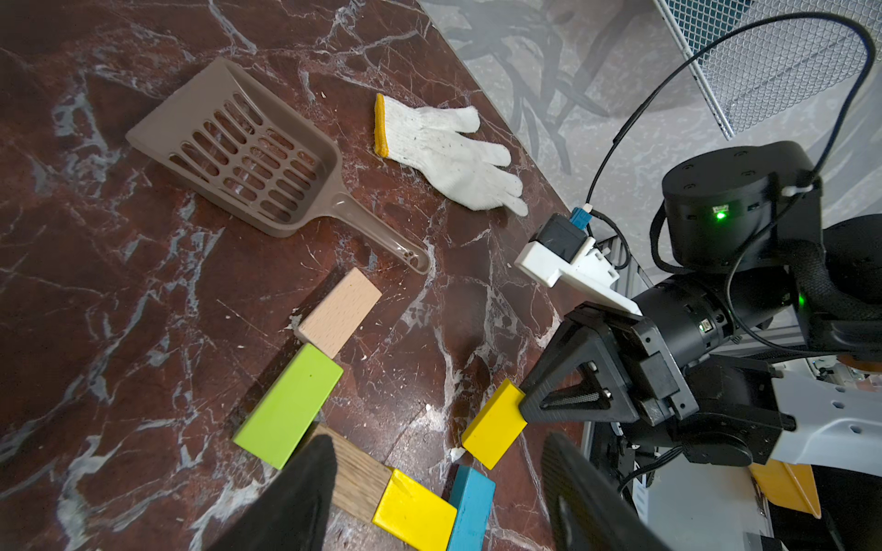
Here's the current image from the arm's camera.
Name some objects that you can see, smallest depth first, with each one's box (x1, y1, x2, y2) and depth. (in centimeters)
- green block: [233, 343, 343, 469]; 17.2 cm
- wooden block: [310, 424, 392, 524]; 19.1 cm
- wooden block: [295, 268, 381, 358]; 21.1 cm
- brown plastic litter scoop: [126, 58, 430, 274]; 22.0 cm
- blue block: [447, 466, 496, 551]; 23.3 cm
- blue block: [569, 207, 593, 231]; 24.0 cm
- white work glove: [375, 94, 528, 216]; 33.2 cm

